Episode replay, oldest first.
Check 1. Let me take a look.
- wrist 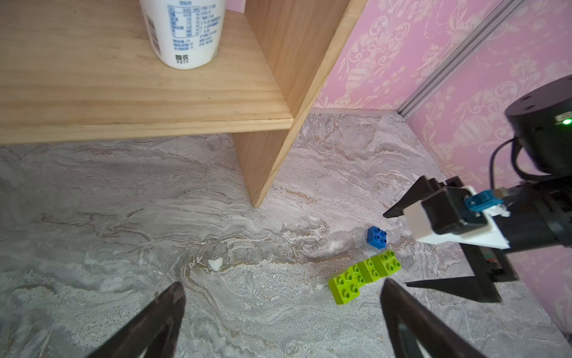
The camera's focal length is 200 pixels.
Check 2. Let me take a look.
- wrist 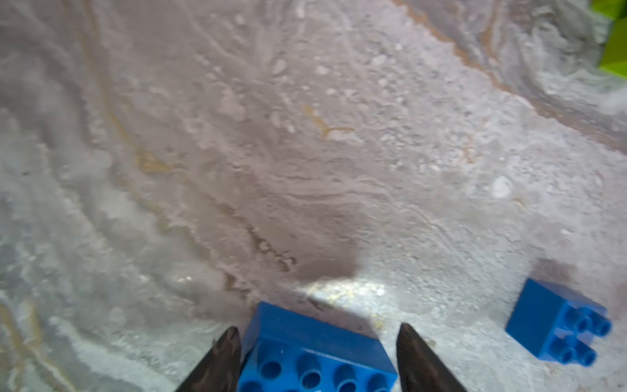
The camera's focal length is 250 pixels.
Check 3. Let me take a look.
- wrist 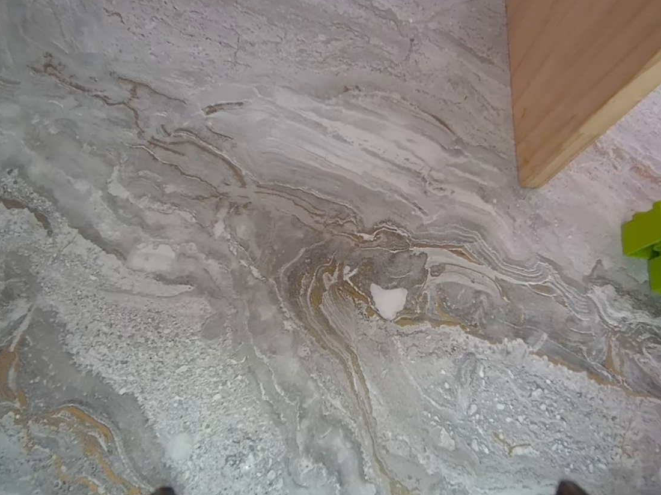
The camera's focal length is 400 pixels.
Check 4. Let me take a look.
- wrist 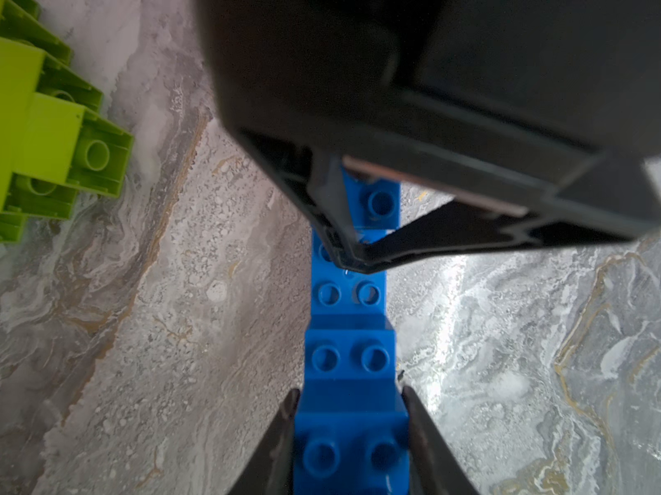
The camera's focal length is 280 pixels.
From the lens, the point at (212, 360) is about 15.3 centimetres away.
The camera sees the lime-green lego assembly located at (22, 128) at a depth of 11.9 centimetres.
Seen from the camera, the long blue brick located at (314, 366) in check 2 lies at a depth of 9.3 centimetres.
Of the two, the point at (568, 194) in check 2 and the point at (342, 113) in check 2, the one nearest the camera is the point at (342, 113) in check 2.
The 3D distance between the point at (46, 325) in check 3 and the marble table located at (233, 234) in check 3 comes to 10.1 centimetres.
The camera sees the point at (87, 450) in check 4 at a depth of 15.1 centimetres.
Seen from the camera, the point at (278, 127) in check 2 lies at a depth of 9.5 centimetres.
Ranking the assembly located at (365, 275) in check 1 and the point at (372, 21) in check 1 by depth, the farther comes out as the point at (372, 21) in check 1.
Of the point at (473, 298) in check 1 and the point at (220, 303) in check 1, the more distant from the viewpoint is the point at (220, 303) in check 1.
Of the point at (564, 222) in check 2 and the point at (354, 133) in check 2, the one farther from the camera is the point at (564, 222) in check 2.
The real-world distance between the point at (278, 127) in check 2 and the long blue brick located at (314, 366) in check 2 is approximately 8.3 centimetres.
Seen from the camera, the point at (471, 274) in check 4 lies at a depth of 15.6 centimetres.
